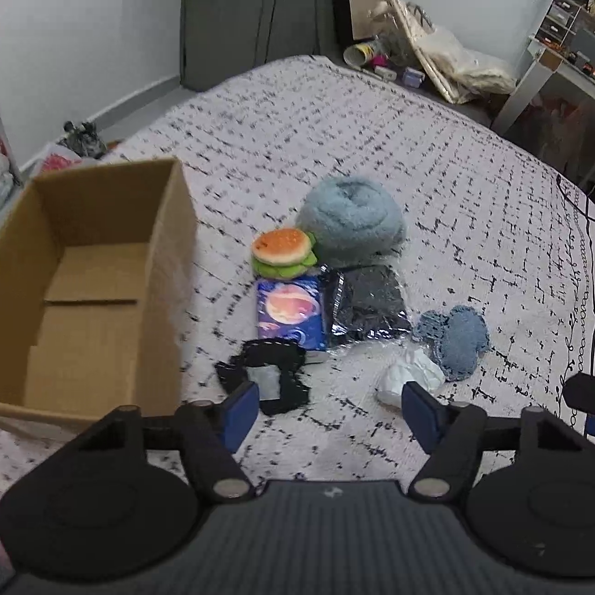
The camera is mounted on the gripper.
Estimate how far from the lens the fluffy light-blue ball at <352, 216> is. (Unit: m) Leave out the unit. 0.269
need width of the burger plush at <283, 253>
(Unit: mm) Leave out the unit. 50
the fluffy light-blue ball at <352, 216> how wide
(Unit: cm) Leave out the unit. 8.7
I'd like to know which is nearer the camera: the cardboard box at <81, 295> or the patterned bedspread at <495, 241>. cardboard box
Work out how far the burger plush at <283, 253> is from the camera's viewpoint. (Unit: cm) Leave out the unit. 26.8
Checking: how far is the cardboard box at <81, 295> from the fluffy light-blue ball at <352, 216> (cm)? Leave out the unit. 25.0
